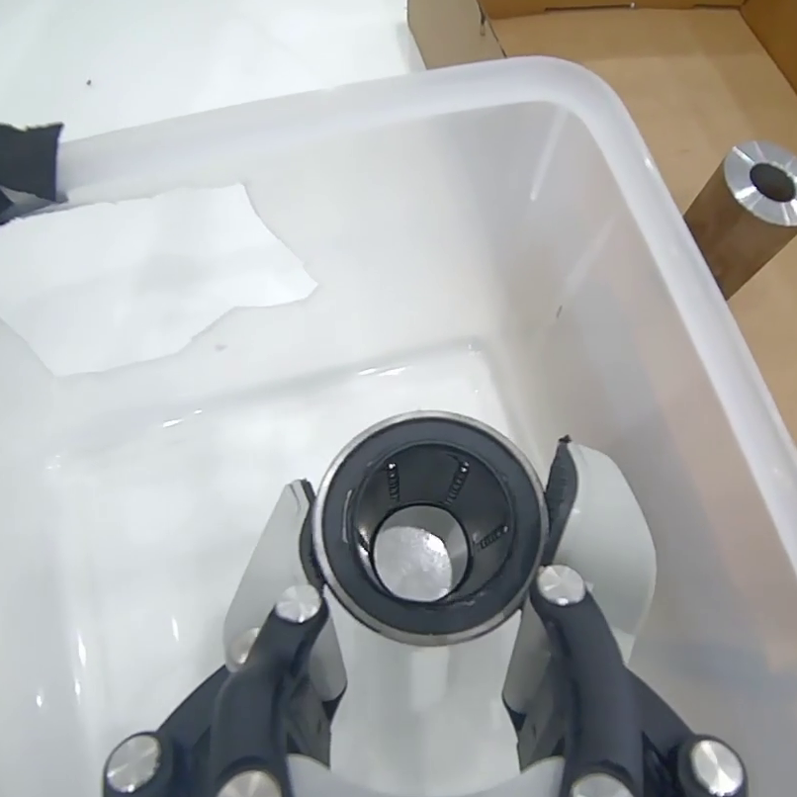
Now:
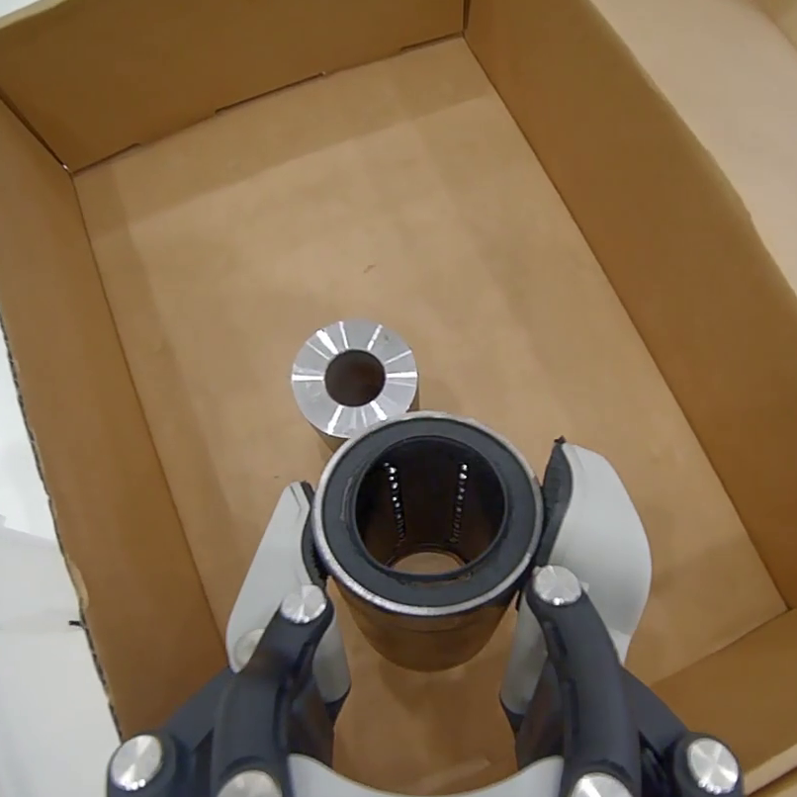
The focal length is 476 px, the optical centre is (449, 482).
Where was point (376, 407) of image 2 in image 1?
[794, 205]
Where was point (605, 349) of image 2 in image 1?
out of view
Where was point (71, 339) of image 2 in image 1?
hidden
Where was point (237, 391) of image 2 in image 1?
hidden
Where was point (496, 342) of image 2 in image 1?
hidden
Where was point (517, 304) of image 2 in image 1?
out of view
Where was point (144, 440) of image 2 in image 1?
hidden
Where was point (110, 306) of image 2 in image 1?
hidden
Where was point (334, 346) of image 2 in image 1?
[754, 156]
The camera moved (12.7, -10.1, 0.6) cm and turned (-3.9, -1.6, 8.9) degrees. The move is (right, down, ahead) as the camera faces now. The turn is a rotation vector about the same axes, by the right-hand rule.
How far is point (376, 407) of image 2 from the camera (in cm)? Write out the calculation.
In image 1: (794, 205)
Lens distortion: too large to triangulate
Estimated depth: about 13.6 cm
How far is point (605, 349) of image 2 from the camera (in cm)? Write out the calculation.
In image 1: out of view, so can't triangulate
Estimated depth: about 19.4 cm
